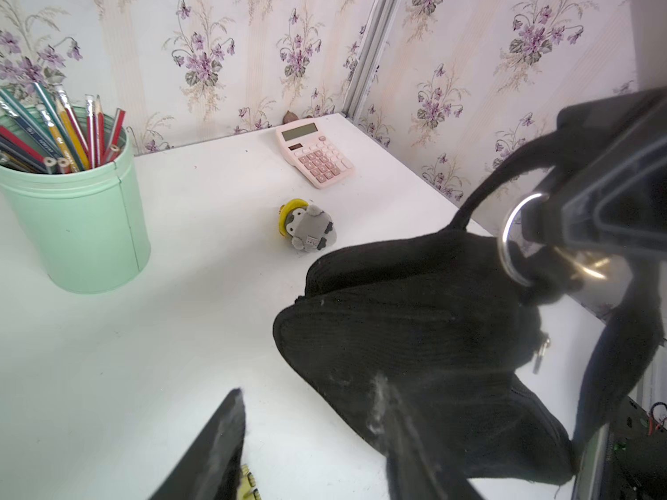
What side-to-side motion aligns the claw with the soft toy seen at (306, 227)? left by 1.5 centimeters
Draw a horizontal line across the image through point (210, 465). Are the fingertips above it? yes
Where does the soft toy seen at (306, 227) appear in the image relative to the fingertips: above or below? above
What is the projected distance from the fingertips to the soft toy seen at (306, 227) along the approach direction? about 31.1 centimeters
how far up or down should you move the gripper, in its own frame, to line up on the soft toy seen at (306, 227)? down by 9.5 centimeters
